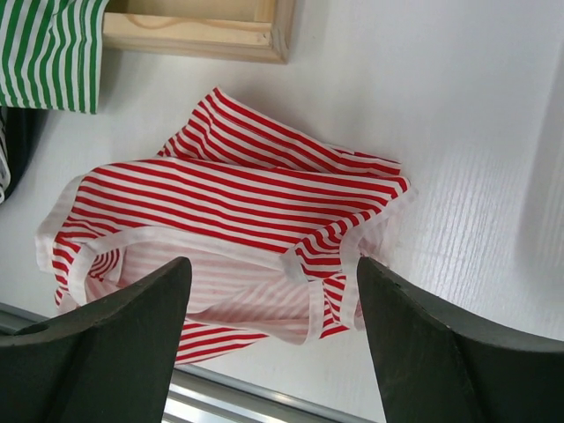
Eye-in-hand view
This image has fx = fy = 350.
Estimate how far from the lens the spot at column 101, row 242 is. Round it. -> 10 inches.
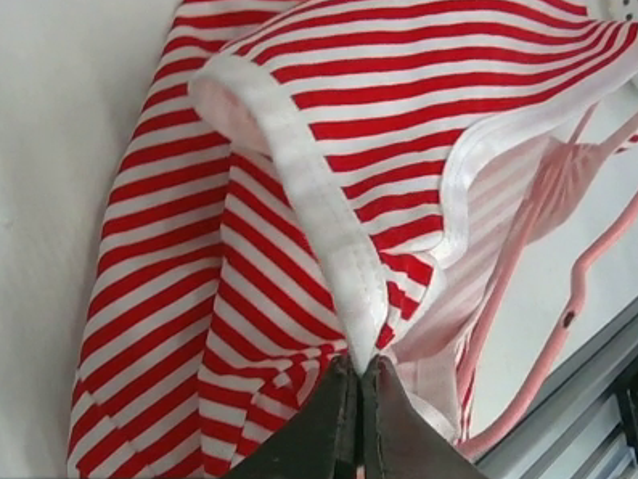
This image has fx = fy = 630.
Estimate how far from the lens the spot at column 613, row 76 is. Round it. -> 10 inches.
